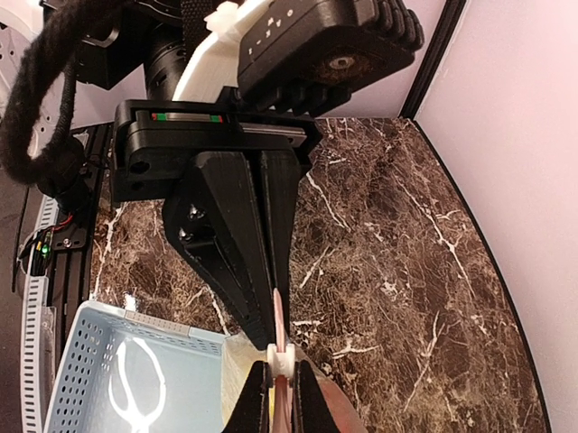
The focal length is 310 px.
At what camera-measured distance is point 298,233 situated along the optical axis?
494mm

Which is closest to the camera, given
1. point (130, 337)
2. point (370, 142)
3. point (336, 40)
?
point (336, 40)

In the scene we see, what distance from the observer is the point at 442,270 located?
0.481m

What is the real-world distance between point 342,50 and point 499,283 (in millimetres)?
593

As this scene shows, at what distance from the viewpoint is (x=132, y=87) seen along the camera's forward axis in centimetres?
54.4

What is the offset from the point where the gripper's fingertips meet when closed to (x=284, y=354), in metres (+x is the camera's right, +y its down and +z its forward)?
(0.001, -0.007, 0.001)

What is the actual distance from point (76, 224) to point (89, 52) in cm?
39.4

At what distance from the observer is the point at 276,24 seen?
7.0 cm

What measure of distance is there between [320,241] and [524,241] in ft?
1.274

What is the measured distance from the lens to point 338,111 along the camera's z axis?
0.700 m

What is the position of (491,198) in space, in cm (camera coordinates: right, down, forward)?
(42.4, -3.9, 52.2)

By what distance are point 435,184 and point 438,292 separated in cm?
24.3

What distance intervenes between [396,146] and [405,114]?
160 mm

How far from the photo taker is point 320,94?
3.60 inches

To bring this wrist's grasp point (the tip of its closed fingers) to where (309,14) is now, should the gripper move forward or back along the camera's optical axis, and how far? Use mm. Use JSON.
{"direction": "back", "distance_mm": 34}

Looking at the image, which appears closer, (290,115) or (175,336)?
(290,115)

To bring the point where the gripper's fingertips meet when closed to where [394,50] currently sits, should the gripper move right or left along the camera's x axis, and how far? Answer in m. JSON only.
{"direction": "right", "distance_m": 0.028}

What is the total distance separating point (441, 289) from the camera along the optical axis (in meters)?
0.461

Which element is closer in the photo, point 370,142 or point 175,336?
point 175,336

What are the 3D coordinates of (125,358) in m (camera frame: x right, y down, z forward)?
(-0.210, 0.192, 0.354)

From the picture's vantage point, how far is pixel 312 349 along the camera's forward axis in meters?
0.395

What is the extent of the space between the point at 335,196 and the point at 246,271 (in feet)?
1.469

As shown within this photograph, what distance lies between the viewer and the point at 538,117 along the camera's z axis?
384 mm

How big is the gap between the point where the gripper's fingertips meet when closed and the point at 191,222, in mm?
74

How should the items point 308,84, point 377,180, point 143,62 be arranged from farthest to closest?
point 377,180
point 143,62
point 308,84

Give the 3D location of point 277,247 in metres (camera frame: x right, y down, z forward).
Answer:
(-0.001, 0.012, 0.120)
